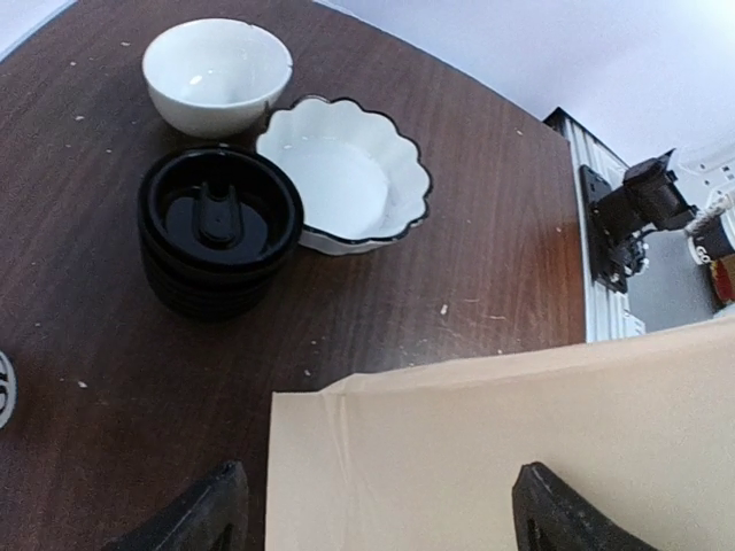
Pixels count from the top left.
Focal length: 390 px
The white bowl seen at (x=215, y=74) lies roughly 0.337 m from the fingertips.
